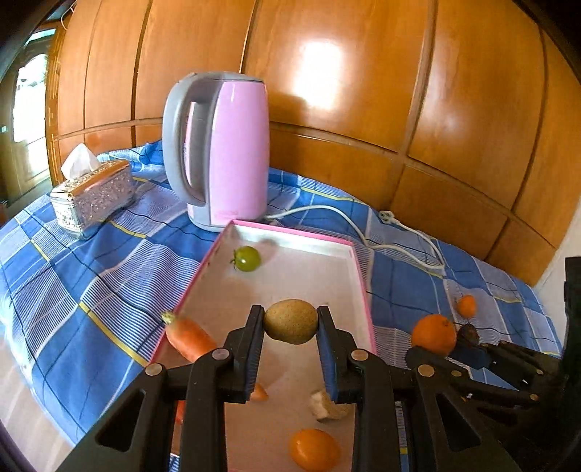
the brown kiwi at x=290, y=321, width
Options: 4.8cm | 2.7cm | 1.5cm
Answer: 2.7cm
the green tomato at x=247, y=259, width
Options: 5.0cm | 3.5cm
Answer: 3.5cm
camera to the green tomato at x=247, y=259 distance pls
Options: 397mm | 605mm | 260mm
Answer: 260mm
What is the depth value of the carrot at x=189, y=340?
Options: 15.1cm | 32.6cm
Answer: 15.1cm
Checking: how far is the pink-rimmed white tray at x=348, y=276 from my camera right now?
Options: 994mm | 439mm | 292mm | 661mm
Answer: 292mm
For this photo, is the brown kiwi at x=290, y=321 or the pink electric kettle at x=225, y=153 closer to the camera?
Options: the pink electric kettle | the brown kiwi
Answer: the brown kiwi
